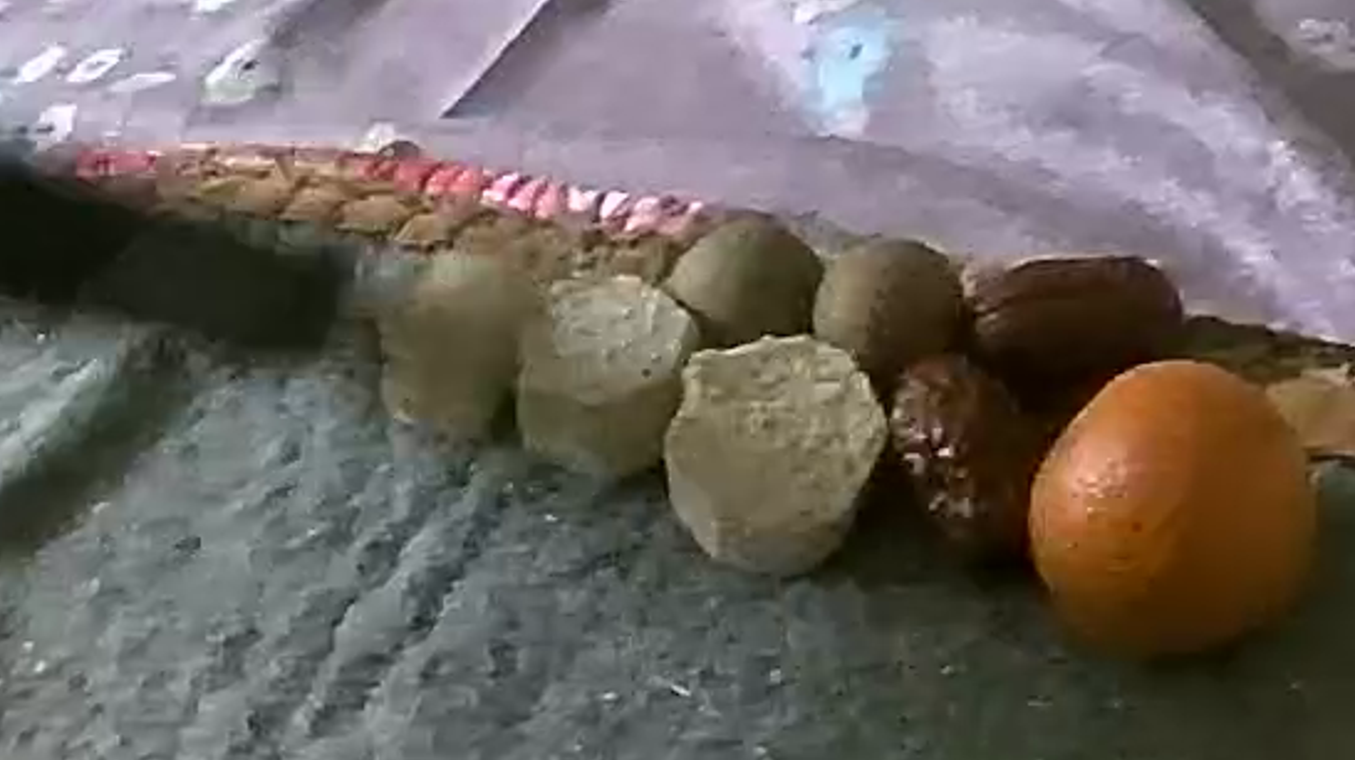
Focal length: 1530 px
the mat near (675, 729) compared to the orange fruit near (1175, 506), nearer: orange fruit
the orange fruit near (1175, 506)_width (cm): 3.4
